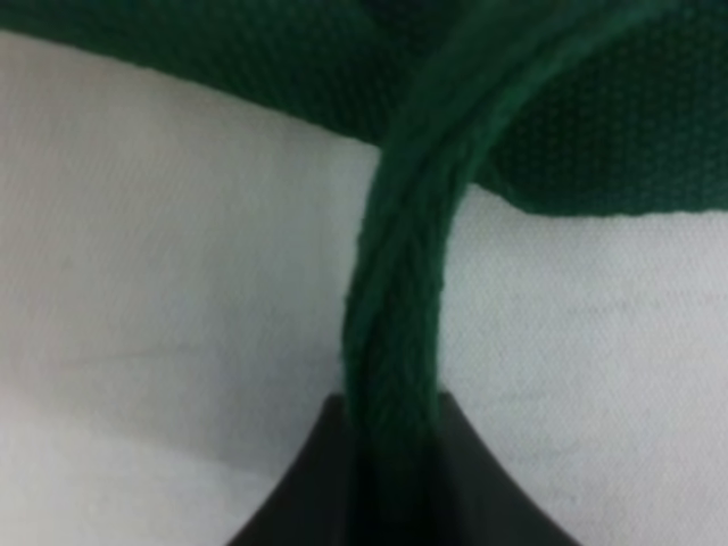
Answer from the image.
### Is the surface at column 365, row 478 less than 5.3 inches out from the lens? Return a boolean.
true

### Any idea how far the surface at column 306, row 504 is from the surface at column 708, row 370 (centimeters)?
approximately 9.5 centimeters

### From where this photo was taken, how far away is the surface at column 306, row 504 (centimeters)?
approximately 8.6 centimeters

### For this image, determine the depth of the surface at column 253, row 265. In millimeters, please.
approximately 135 millimeters

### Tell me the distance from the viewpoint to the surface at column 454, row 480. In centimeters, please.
approximately 9.1 centimeters

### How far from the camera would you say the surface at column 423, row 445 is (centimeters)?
approximately 10.3 centimeters

